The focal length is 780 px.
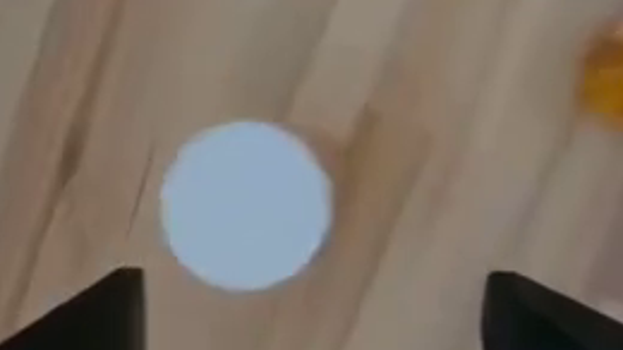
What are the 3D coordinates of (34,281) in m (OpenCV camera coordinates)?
(-0.099, 0.038, 0.272)

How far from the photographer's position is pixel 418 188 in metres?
0.269

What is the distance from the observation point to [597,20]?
26.3 cm

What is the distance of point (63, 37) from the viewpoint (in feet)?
0.868

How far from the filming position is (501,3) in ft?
0.864

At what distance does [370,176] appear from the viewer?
0.881 feet

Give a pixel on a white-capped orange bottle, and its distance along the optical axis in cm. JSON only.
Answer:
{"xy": [243, 207], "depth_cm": 20.3}

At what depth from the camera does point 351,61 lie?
0.265m

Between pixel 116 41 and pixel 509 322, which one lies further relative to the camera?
pixel 116 41

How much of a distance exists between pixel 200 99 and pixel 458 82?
0.088 metres

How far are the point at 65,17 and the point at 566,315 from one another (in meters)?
0.219

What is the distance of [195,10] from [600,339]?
206 mm

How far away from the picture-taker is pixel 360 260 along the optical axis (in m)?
0.271

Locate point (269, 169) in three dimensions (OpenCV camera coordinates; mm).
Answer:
(-11, -2, 202)

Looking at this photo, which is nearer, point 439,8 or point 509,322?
point 509,322

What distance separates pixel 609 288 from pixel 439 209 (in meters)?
0.064

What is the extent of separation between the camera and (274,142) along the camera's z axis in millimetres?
201
